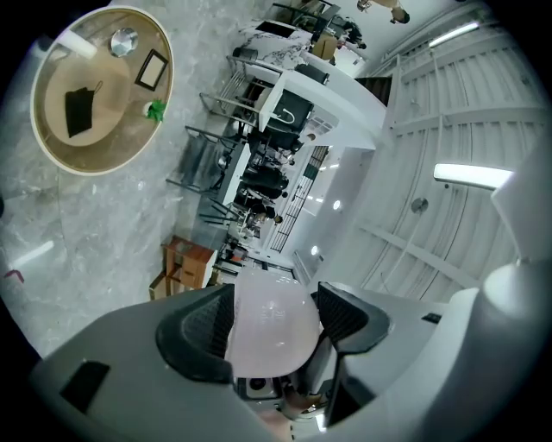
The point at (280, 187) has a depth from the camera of 1.94 meters.
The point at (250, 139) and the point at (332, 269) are 2.63 meters apart.
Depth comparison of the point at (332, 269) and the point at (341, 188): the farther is the point at (341, 188).
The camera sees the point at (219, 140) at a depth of 1.27 meters.
